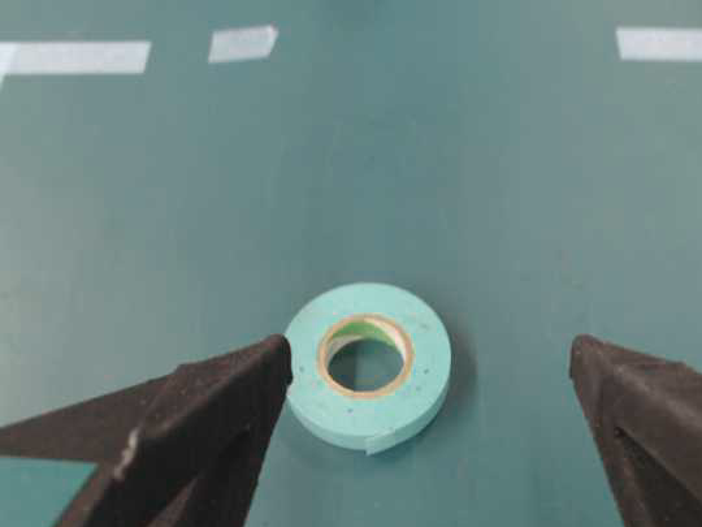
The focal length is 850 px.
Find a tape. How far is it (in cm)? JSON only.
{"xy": [371, 422], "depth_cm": 25.0}
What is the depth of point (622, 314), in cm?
28.1
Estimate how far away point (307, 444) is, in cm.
25.9
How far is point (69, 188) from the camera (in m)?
0.310
